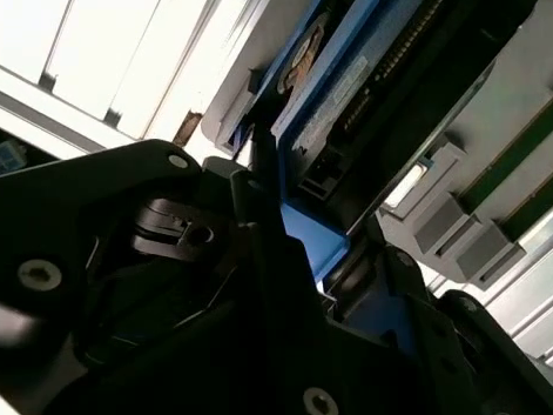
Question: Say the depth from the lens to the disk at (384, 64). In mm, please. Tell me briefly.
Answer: 116 mm from the camera.

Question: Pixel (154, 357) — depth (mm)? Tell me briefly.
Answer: Estimated at 68 mm.

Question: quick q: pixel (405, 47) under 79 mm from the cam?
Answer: No

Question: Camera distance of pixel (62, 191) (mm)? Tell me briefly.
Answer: Approximately 83 mm.

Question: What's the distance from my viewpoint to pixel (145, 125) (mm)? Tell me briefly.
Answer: Around 269 mm.

